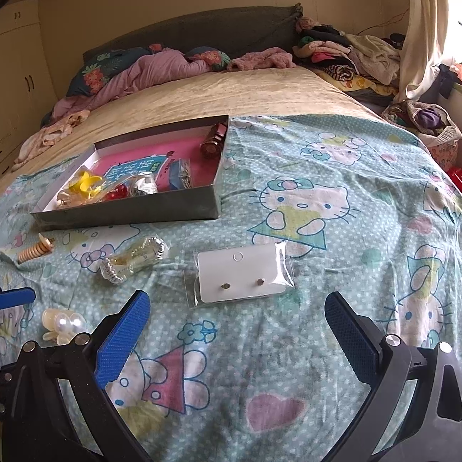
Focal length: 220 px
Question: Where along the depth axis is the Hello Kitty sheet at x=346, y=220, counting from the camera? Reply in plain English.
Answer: Relative to the camera, the Hello Kitty sheet at x=346, y=220 sits at a depth of 0.194 m.

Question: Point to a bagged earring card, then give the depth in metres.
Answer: x=241, y=277, 0.161 m

